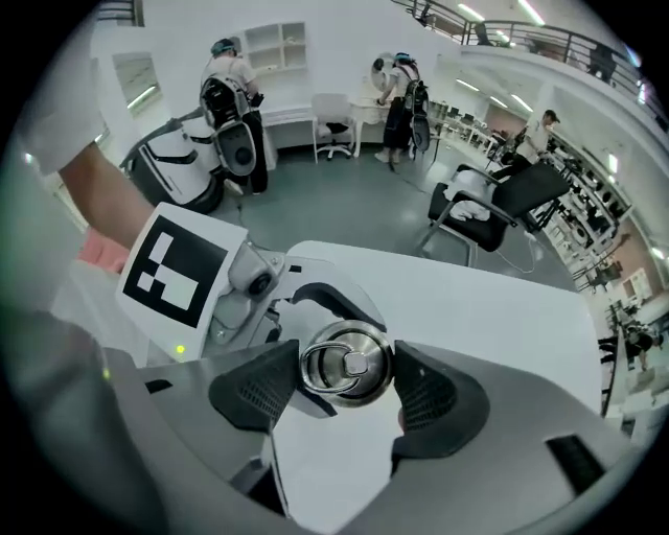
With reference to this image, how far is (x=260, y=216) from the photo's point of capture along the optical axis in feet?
5.43

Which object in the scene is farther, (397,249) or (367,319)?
(397,249)

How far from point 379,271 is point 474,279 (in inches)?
8.24

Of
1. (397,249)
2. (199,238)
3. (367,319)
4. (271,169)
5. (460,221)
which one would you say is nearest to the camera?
(199,238)

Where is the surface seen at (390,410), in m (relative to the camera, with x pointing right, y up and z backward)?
(0.073, -0.210, -0.177)

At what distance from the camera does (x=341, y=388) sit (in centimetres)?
8.0

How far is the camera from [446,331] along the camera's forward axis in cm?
22.5

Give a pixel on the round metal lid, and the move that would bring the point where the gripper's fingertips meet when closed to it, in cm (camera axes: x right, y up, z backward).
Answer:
(345, 364), offset (1.0, -0.3, 2.4)

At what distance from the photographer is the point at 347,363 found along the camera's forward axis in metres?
0.08

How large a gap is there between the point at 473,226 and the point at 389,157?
2075mm

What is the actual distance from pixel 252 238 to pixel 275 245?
297 mm

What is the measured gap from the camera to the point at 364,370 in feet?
0.29

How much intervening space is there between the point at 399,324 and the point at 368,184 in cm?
207.7

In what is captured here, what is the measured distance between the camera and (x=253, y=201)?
1.79 metres

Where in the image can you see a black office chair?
[502,204]

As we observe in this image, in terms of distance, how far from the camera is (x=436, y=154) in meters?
2.48

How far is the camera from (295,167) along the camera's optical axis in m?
2.11

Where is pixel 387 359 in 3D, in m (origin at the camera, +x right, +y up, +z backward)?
(0.034, -0.069, -0.104)

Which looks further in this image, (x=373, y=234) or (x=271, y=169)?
(x=271, y=169)
